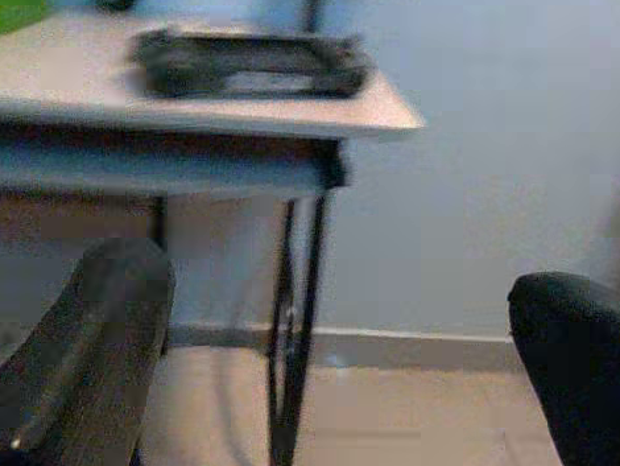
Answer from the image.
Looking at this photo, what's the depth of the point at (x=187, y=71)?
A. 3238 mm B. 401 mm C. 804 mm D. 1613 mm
B
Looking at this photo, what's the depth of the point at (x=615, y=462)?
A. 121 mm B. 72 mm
B
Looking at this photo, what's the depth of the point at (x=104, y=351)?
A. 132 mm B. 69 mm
B
